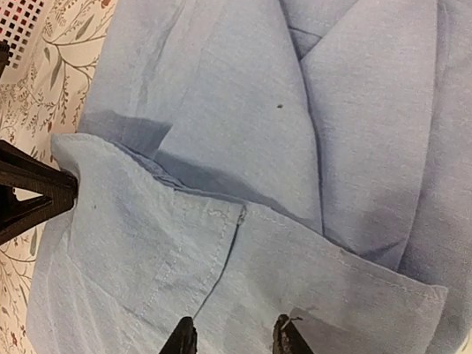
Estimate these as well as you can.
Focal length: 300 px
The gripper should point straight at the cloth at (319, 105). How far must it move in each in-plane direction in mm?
37 to the right and 61 up

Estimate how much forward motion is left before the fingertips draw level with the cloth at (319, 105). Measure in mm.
61

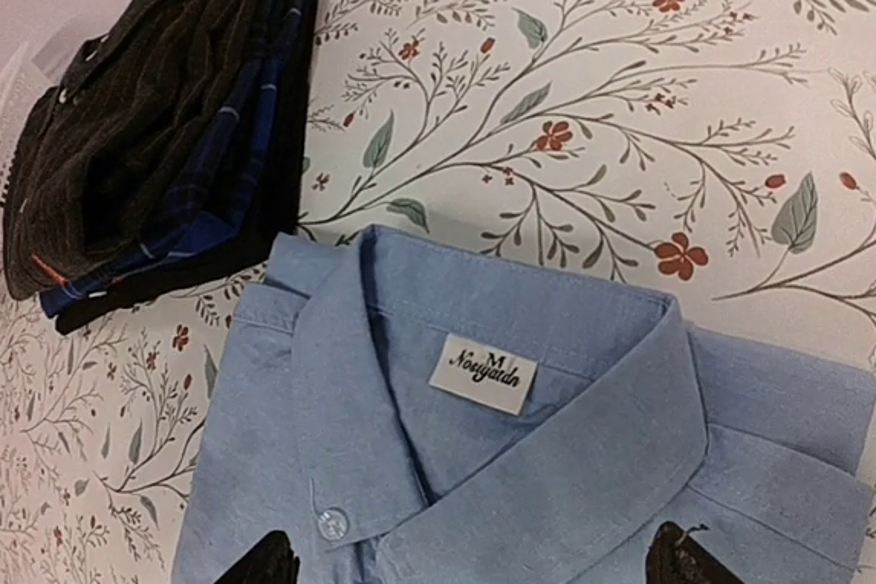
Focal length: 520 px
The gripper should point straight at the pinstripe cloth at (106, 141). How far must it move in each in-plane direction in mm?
165 to the left and 67 up

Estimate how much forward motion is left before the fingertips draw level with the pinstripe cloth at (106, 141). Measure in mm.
143

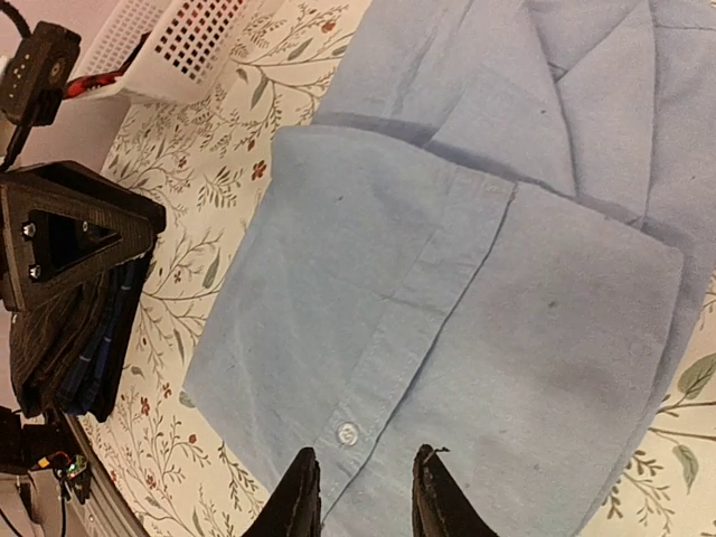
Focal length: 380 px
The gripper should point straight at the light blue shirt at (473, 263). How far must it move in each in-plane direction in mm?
52 to the right and 14 up

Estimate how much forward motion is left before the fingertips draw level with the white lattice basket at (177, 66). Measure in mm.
302

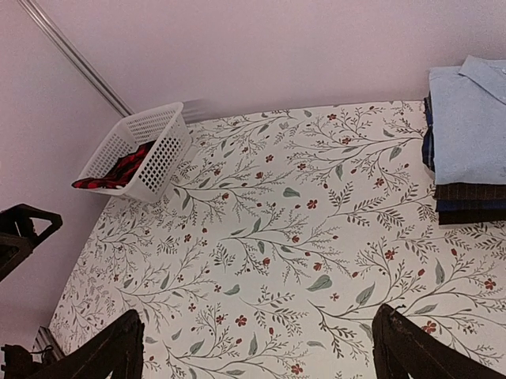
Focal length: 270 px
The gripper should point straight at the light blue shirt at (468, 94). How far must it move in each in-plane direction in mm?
267 to the right and 87 up

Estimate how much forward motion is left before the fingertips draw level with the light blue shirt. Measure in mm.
212

